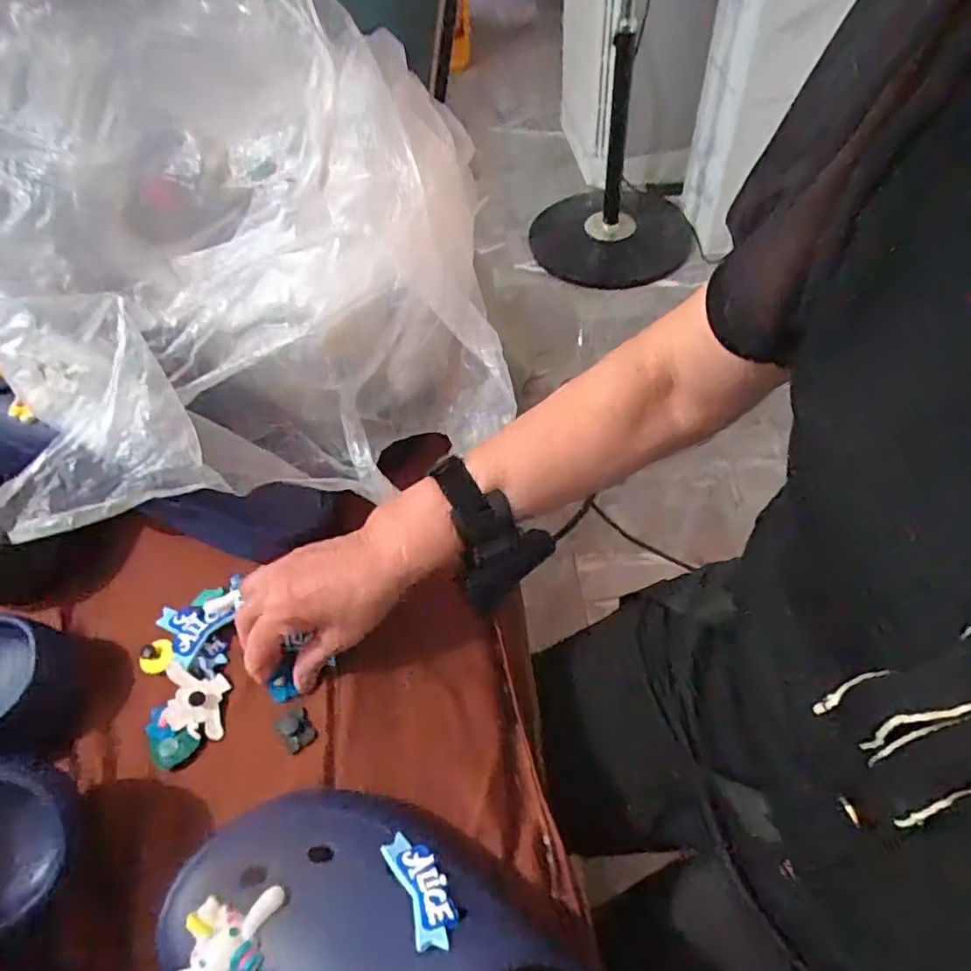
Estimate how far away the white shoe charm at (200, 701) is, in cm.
42.4
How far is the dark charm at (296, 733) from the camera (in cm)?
41.0
